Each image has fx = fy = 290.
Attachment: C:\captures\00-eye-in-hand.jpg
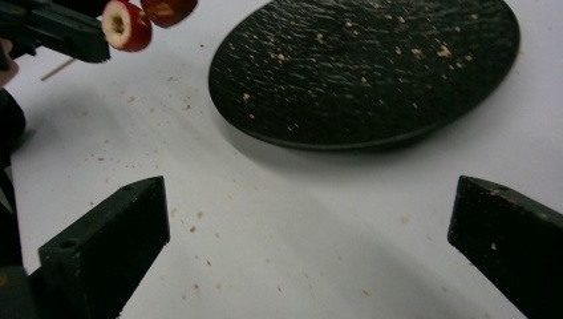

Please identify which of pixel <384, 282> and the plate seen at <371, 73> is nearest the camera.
Pixel <384, 282>.
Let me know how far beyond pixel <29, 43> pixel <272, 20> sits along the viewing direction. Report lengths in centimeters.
8.2 cm.
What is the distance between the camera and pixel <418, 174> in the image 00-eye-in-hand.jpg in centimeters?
15.4 cm.
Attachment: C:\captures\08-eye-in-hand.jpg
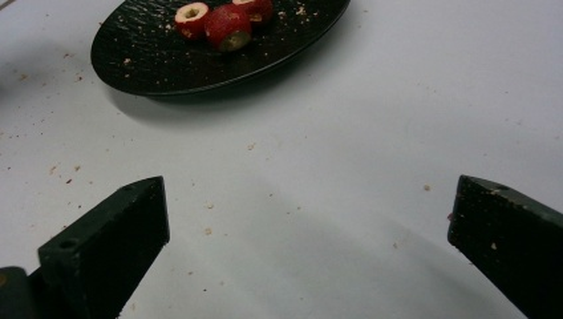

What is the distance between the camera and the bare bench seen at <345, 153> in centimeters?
14.8 cm.
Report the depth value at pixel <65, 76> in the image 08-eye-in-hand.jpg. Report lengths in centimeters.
25.4 cm.
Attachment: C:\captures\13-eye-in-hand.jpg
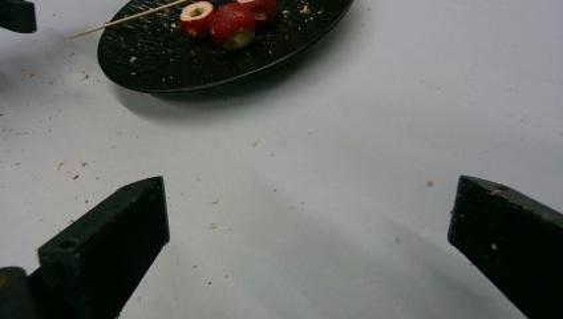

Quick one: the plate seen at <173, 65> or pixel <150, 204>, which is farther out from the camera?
The plate seen at <173, 65>.
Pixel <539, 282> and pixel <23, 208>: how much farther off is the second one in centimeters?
10.9 cm.
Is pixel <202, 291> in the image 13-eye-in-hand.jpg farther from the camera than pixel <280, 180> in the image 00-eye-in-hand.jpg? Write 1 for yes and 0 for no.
0
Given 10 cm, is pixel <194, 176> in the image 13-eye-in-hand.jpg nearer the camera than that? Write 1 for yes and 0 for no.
0
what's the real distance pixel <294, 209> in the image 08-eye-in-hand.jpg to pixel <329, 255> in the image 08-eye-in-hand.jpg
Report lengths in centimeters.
2.7 cm.
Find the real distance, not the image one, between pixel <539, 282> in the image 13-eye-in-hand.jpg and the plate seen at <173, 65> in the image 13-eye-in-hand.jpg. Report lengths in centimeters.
21.7 cm.
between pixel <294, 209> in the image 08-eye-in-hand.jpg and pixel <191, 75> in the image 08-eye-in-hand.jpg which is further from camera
Pixel <191, 75> in the image 08-eye-in-hand.jpg.
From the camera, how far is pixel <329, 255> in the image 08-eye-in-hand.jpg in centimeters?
12.0 cm.
